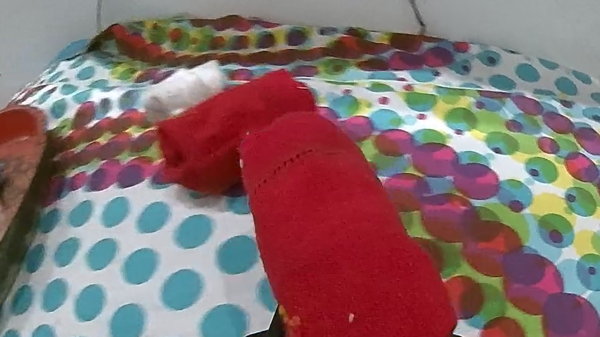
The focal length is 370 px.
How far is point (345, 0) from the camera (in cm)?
31.4
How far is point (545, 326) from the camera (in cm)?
15.5
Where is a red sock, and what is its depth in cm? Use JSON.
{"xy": [363, 299], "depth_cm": 8.7}
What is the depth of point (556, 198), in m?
0.204
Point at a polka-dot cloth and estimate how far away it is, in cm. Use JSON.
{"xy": [557, 212], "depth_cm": 19.8}
